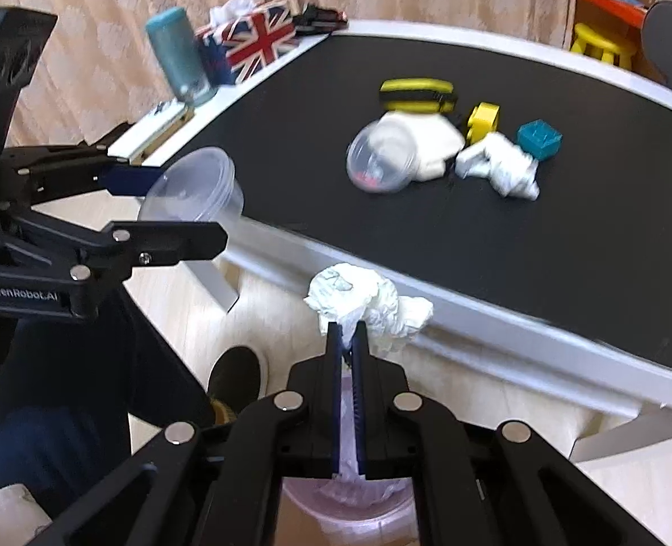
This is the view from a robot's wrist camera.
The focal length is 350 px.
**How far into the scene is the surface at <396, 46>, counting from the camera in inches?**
18.6in.

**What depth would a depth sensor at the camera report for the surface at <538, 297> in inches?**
8.2in.

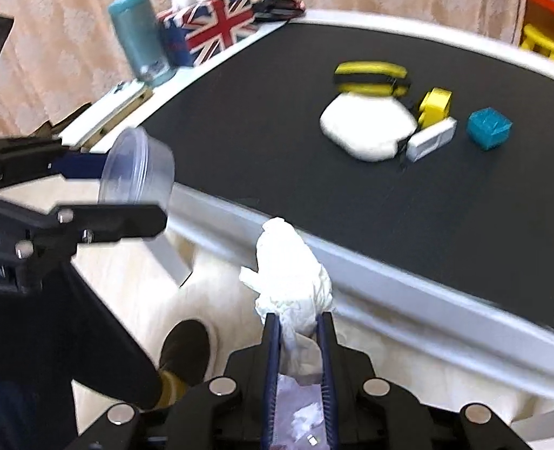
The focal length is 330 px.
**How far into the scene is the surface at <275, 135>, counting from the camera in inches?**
12.8in.

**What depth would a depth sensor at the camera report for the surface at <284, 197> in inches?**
10.6in.

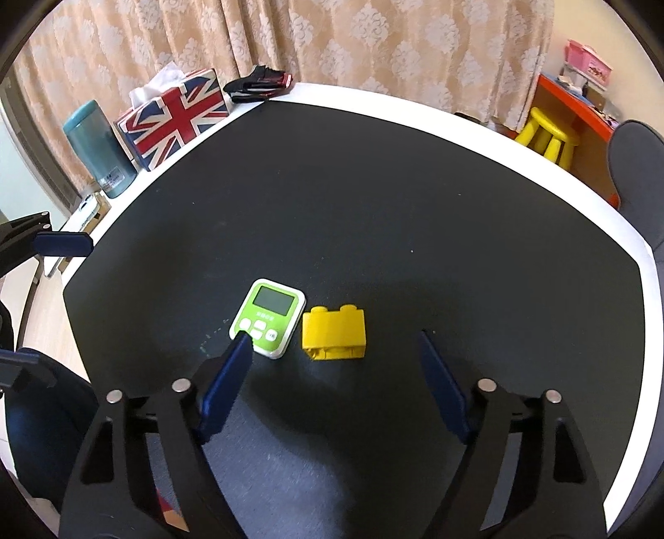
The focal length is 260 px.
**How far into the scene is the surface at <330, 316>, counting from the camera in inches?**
5.1in.

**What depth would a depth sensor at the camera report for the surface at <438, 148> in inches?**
9.9in.

